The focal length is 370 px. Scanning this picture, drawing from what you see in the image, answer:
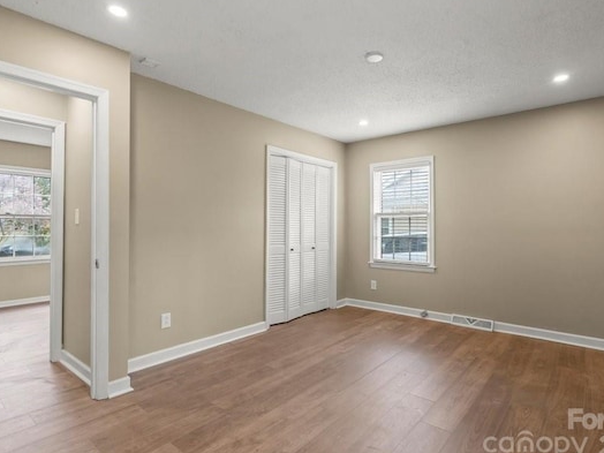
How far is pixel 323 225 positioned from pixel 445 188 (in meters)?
1.72

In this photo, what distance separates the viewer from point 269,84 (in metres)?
3.44

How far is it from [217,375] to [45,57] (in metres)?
2.60

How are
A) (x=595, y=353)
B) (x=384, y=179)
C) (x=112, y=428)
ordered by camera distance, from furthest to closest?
(x=384, y=179) > (x=595, y=353) > (x=112, y=428)

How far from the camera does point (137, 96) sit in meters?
3.27

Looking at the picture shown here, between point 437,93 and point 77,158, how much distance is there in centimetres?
332

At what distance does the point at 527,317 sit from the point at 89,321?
14.0 feet

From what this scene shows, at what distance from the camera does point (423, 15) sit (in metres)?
2.33

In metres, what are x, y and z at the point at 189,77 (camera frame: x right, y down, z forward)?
(-0.99, -1.31, 3.33)

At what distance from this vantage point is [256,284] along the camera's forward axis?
4.28 metres

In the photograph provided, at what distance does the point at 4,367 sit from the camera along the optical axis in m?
3.30

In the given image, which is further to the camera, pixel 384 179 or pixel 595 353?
pixel 384 179

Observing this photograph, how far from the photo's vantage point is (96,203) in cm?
272

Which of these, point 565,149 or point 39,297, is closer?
point 565,149

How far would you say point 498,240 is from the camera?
4.17 meters

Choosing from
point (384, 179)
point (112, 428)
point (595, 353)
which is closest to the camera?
point (112, 428)

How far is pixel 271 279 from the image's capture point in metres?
4.47

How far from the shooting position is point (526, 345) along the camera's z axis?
12.0 ft

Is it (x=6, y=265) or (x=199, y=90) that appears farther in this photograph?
(x=6, y=265)

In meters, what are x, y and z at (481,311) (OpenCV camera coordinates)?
(2.13, 1.01, 4.28)

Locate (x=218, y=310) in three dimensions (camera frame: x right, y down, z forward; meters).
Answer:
(-0.86, 0.87, 3.86)

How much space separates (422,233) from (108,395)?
3858 mm

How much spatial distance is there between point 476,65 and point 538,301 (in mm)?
2580
